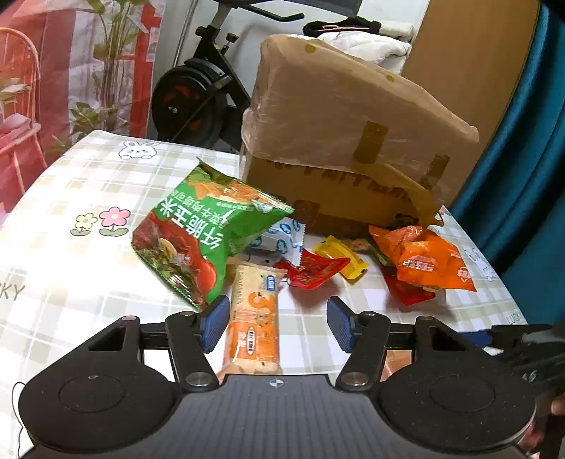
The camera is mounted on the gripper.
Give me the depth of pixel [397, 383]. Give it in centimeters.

5.3 centimeters.

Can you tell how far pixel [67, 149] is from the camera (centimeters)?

Around 62.9 centimeters.

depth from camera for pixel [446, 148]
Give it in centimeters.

About 26.8 centimeters.

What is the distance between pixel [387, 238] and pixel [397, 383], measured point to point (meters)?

About 0.290 meters, straight-line.

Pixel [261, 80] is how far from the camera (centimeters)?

23.9 centimeters, roughly.

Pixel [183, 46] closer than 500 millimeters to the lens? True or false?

False.

